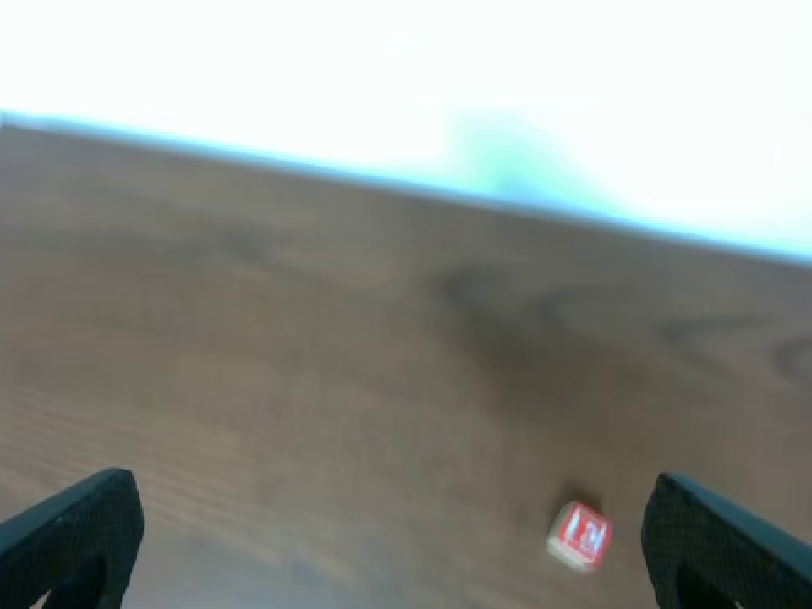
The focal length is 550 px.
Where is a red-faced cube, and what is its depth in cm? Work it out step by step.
Pixel: (581, 533)
Opposite edges: (566, 562), (594, 511)
Span in the image = √((594 − 566)² + (562 − 511)²) = 58 px
Real span ≈ 4.0 cm
Depth = focal length × real span ÷ span in the image = 550 × 4.0 ÷ 58 = 37.9 cm
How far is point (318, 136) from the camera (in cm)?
55.6
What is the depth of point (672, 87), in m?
0.42
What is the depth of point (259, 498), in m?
0.42
